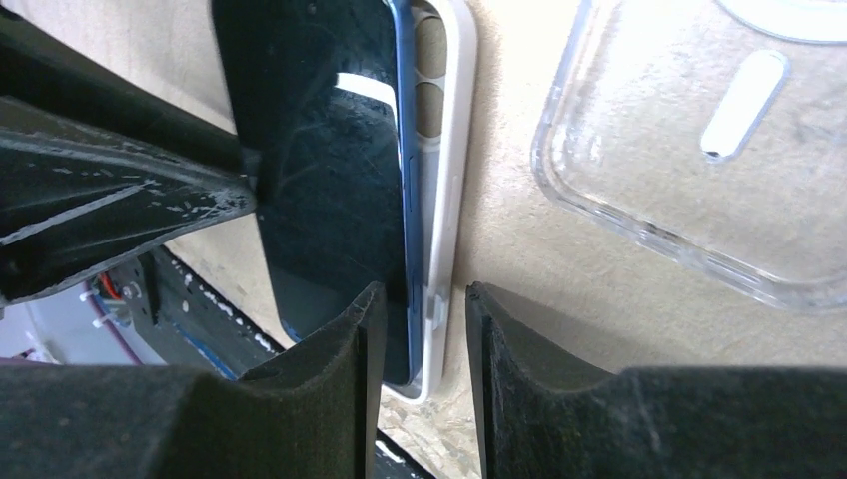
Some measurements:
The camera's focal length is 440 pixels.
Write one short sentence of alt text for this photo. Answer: Black gripper jaws close in on the edge of a dark, flat object on a pale speckled surface, with a clear plastic item nearby.
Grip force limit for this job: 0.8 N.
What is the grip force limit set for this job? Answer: 0.8 N
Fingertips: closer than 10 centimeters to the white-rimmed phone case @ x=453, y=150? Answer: yep
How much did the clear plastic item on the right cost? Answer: Can't tell from the photo.
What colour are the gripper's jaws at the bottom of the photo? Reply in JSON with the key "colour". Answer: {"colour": "black"}
